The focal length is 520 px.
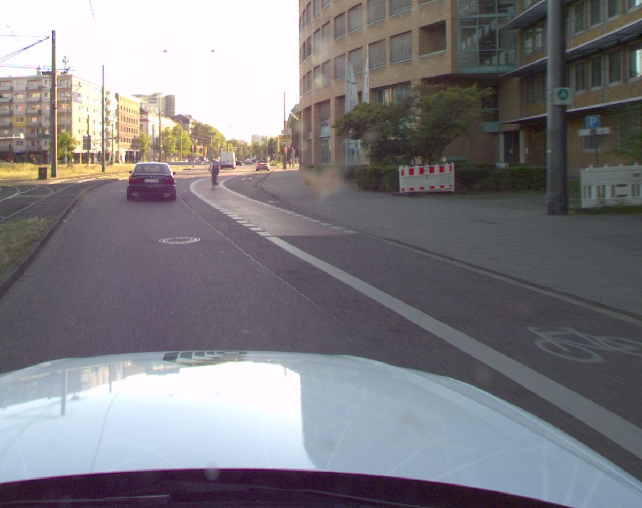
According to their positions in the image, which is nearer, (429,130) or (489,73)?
(429,130)

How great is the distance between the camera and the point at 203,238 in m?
9.41

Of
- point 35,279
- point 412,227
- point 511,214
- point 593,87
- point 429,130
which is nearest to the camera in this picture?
point 35,279

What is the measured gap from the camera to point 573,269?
762 cm

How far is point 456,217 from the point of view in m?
13.2

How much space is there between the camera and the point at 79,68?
2159 centimetres

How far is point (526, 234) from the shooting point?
34.6 feet

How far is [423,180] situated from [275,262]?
13481 mm

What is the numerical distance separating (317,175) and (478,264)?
65.4 feet

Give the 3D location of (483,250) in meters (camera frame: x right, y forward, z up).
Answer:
(2.36, 8.93, 0.13)

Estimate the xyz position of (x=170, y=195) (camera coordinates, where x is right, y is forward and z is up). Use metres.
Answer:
(-5.32, 17.57, 1.91)

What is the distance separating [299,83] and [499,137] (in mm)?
27233

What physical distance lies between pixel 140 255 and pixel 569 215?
1001 centimetres

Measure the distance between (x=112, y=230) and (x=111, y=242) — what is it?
1421mm

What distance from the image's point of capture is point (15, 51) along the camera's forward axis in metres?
19.7

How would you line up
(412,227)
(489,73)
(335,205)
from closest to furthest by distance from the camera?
1. (412,227)
2. (335,205)
3. (489,73)

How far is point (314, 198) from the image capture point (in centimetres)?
1962

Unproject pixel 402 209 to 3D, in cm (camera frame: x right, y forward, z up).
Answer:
(208, 1521, 127)

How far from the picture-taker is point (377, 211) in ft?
48.4

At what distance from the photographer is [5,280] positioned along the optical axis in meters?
5.54

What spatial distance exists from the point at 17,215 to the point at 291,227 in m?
6.76

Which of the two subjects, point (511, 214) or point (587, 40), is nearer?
point (511, 214)

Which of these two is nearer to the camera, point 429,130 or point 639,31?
point 429,130
